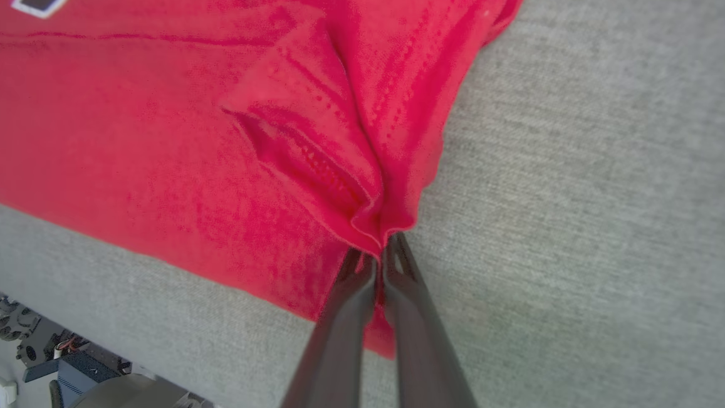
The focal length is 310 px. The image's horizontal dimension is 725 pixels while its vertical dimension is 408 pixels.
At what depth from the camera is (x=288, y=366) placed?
12.0 centimetres

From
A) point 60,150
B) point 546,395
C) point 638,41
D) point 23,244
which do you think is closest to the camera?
point 638,41

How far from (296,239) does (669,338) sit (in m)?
0.11

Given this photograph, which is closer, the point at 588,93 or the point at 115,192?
the point at 588,93

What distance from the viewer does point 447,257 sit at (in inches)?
3.65

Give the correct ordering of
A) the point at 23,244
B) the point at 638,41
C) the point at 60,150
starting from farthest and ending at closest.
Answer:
the point at 23,244 > the point at 60,150 > the point at 638,41

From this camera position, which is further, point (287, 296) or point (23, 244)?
point (23, 244)

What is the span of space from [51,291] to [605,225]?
9.11 inches

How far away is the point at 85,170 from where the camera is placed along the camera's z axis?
4.57 inches

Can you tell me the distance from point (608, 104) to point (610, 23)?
1.9cm

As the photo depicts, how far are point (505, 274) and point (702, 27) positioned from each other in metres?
0.08

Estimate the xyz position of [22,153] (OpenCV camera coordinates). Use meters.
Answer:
(-0.141, -0.021, 0.122)

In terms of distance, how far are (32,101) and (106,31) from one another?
50 millimetres

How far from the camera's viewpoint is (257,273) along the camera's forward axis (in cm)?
10.9

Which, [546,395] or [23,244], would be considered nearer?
[546,395]

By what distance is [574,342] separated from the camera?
89 millimetres

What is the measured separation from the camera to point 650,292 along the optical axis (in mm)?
81

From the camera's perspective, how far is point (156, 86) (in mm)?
101

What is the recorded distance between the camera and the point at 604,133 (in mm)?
76

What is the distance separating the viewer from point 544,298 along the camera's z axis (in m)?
0.09

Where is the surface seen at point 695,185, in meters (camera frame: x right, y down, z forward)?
(0.084, -0.005, 0.073)

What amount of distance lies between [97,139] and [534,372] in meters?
0.17

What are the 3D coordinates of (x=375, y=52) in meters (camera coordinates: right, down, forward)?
(0.003, -0.041, 0.082)
